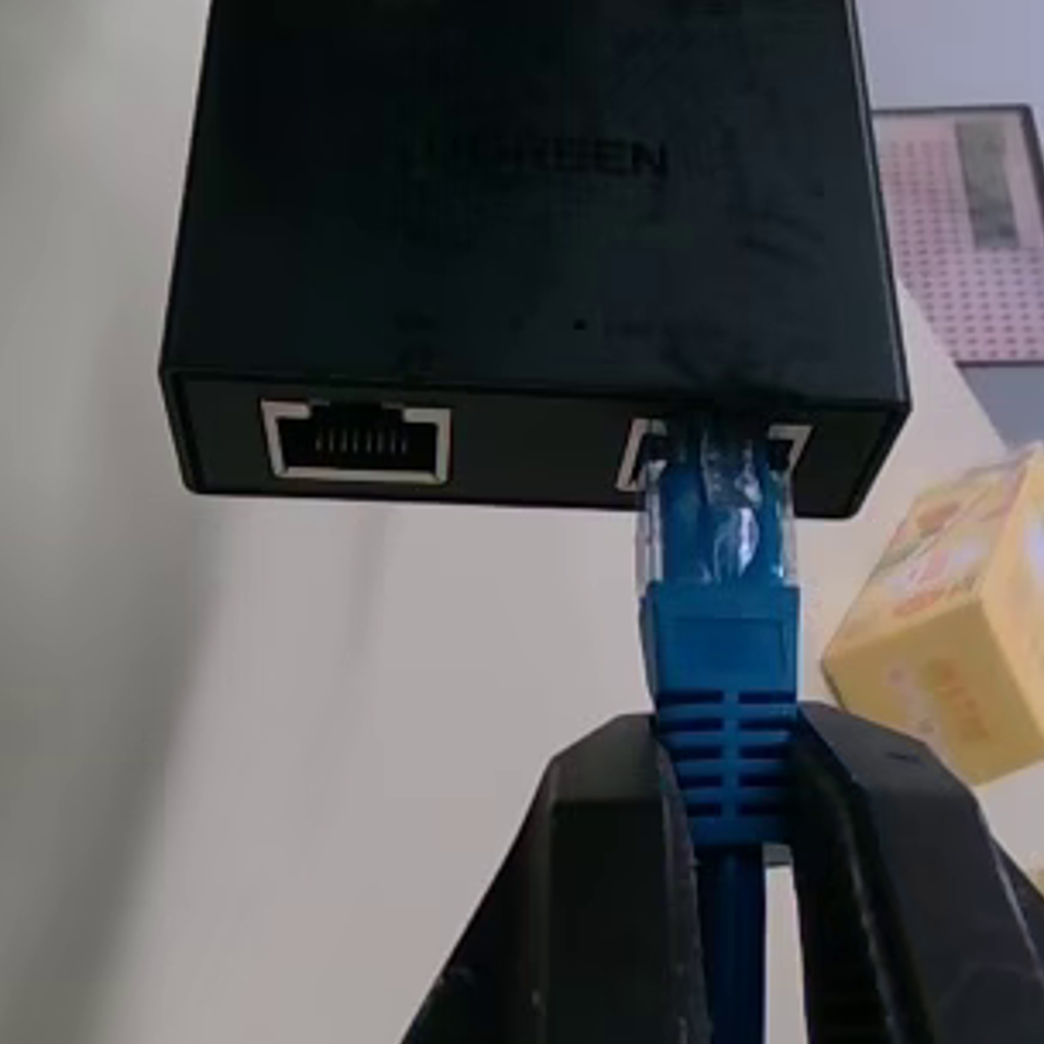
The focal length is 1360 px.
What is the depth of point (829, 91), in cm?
13.3
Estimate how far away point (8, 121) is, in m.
0.241
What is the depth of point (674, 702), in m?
0.099
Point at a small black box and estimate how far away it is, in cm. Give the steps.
Position in the image: (554, 211)
Opposite edges: (182, 212), (885, 240)
Size in the image = √((885 − 182)² + (240 − 212)²) = 704 px
Real size ≈ 6.3 cm
Distance = focal length × real size ÷ size in the image = 1360 × 6.3 ÷ 704 = 12.2 cm
